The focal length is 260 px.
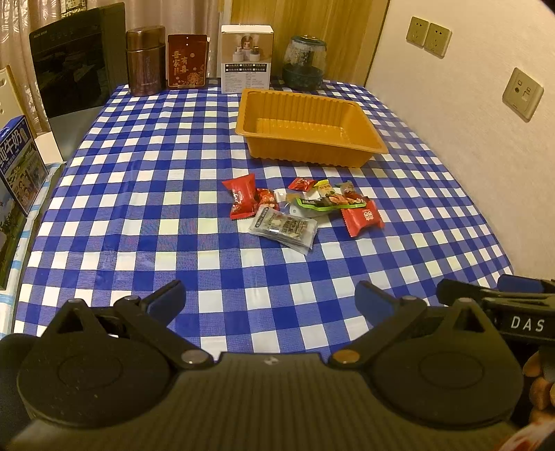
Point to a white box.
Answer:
[246,59]

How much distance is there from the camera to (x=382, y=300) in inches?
4.08

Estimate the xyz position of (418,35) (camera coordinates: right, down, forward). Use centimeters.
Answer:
(42.6, -52.8, 51.4)

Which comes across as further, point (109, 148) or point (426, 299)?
point (109, 148)

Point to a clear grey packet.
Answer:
(284,229)

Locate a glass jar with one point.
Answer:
[305,62]

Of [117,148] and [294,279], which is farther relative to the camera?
[117,148]

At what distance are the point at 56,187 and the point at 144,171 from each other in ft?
0.605

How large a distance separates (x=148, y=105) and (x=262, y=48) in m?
0.325

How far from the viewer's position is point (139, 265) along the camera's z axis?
29.1cm

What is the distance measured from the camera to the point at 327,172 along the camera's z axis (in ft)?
1.497

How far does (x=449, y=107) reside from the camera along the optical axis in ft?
1.628

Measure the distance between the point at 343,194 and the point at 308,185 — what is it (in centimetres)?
6.2

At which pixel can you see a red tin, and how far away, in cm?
(187, 62), 57.6 cm

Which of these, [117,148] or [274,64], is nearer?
[117,148]

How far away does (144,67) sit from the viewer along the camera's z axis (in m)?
0.534

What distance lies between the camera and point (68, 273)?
0.856 feet

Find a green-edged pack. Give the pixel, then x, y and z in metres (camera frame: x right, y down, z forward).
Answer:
(325, 203), at (0.077, -0.022, 0.354)

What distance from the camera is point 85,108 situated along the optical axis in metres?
0.711

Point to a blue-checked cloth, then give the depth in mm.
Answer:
[138,208], 350 mm

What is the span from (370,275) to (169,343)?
0.309 metres

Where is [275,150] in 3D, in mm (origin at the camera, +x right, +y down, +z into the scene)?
(9, -119, 438)

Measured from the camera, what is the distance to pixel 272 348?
0.251 metres
